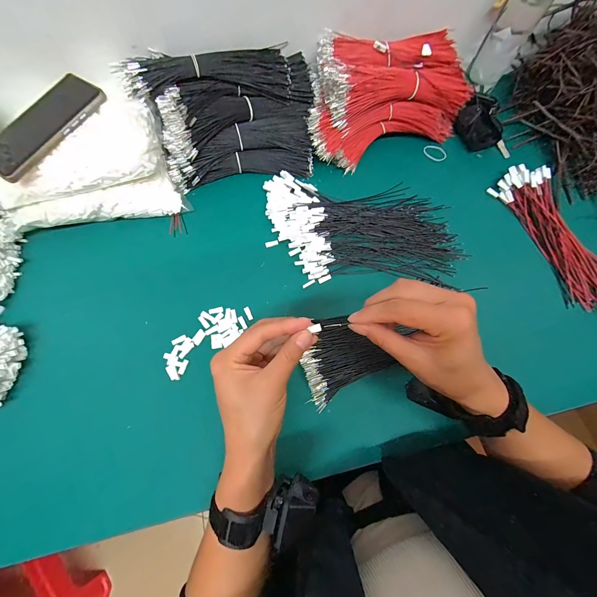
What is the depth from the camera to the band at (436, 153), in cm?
50.0
